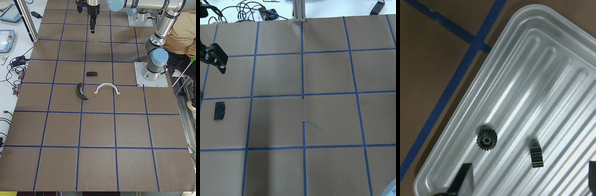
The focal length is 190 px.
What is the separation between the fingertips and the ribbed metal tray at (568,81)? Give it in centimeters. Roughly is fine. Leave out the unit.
9
